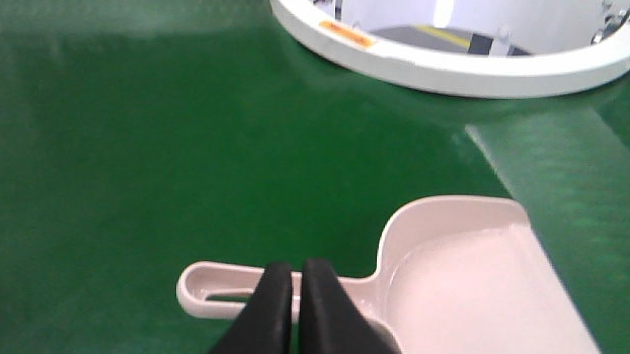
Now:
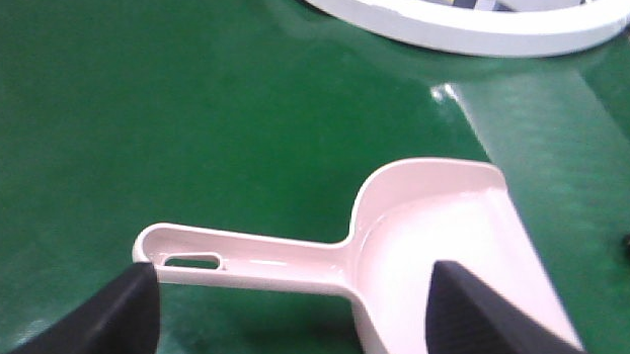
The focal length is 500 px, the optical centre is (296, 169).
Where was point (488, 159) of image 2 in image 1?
[509, 196]
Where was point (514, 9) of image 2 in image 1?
[529, 52]
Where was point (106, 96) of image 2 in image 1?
[145, 152]
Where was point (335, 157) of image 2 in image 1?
[360, 199]
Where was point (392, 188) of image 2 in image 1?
[416, 226]
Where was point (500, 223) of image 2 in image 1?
[526, 257]
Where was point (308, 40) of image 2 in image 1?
[329, 92]
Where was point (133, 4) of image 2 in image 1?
[167, 69]
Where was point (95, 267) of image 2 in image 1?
[138, 310]
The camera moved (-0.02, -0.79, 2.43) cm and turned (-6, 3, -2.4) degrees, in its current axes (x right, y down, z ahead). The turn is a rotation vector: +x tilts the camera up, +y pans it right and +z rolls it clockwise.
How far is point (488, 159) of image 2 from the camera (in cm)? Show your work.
Same point in image 1: (509, 196)
Lens distortion: small
With the camera's turn undone = (509, 196) rotated by (6, -3, 2.4) degrees = (478, 152)
Shift in x = 478 - 488 = -10 px
Pixels from centre = 478 - 296 = 182 px
Depth = (focal length * move right - pixels from centre * move ahead) / shift = (500 * (-0.02) - 182 * 2.43) / (-10) = (-10 - 442.26) / (-10) = -452.26 / (-10) = 45.2 cm
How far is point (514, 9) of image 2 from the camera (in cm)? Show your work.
Same point in image 1: (529, 52)
Lens distortion: small
With the camera's turn undone = (529, 52) rotated by (6, -3, 2.4) degrees = (510, 8)
Shift in x = 510 - 514 = -4 px, too small to triangulate
Depth ≈ 101.2 cm
